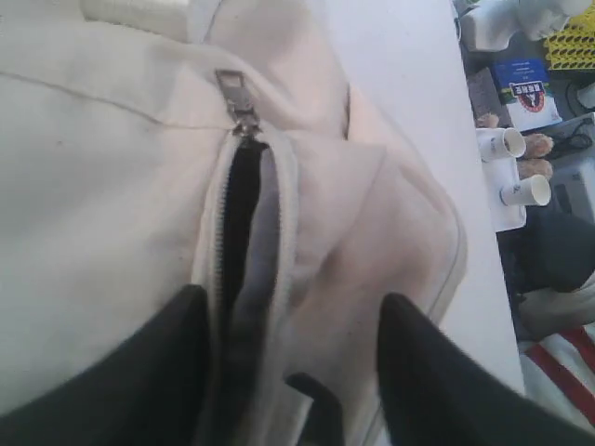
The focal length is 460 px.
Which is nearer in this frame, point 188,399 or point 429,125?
point 188,399

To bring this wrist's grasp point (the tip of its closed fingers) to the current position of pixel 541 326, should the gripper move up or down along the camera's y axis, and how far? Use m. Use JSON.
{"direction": "down", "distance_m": 0.145}

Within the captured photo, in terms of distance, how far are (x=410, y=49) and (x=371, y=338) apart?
29.5 cm

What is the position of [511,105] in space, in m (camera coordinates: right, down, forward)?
(0.705, -0.320, 1.516)

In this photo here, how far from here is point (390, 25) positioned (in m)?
0.36

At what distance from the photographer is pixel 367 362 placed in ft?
0.41

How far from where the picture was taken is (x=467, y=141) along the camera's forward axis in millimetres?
369

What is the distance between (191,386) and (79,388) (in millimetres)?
35

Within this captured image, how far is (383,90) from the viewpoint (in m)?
0.34

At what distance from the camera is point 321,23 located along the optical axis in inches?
13.12

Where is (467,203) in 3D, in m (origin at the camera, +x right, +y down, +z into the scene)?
(0.131, 0.000, 0.355)

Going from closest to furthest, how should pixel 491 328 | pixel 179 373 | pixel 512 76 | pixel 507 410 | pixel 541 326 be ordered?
pixel 507 410
pixel 179 373
pixel 491 328
pixel 541 326
pixel 512 76

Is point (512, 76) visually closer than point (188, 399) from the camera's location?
No

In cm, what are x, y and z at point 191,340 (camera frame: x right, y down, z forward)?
(-2.3, 2.9, 9.8)

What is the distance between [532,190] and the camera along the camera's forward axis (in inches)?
48.83

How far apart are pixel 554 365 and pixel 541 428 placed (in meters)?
0.62

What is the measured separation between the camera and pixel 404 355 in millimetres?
97

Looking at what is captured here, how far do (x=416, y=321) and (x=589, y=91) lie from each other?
6.598ft

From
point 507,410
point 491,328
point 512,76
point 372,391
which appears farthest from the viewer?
point 512,76

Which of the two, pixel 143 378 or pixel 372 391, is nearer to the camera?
pixel 143 378

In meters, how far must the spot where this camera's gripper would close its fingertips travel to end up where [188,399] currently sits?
0.03

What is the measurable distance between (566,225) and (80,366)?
719 millimetres

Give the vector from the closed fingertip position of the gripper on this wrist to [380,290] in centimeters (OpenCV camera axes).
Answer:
(2.4, -0.7, 1.0)

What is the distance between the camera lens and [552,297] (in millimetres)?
657

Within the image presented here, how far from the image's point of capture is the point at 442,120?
1.192 feet

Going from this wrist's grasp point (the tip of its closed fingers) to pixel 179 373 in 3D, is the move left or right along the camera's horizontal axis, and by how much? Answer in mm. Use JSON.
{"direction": "left", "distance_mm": 23}
